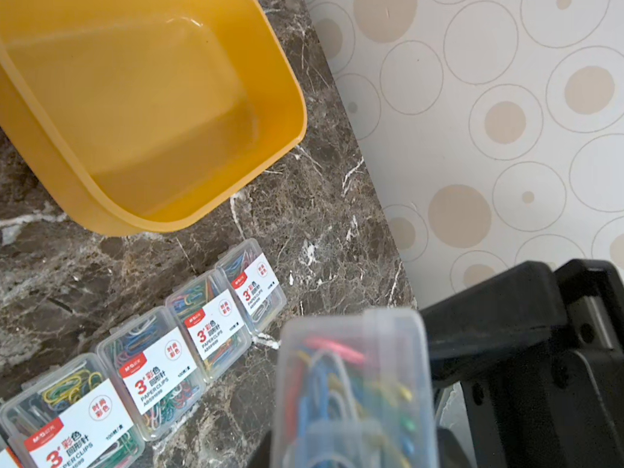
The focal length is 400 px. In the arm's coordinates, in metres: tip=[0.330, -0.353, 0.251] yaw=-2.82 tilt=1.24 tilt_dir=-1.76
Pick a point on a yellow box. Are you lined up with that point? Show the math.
Yellow box: at (139, 89)
Spot straight below the gripper: (11, 452)
Error right in the image ~ 0.008 m
Error up in the image ~ 0.245 m
Image right, in the arm's axes = (cos(yaw), sin(yaw)) = (cos(-2.82), sin(-2.82)) = (-0.949, -0.316)
Image up, in the arm's axes = (-sin(yaw), cos(yaw)) = (0.316, -0.949)
Move = error right * image right + error up * image up = 0.008 * (-0.949, -0.316) + 0.245 * (0.316, -0.949) = (0.070, -0.235) m
New position = tip + move = (0.330, -0.353) + (0.070, -0.235) = (0.400, -0.588) m
Distance to move = sqrt(0.070**2 + (-0.235)**2) = 0.245 m
Lined up (within 0.02 m)? 0.245 >= 0.02, so no
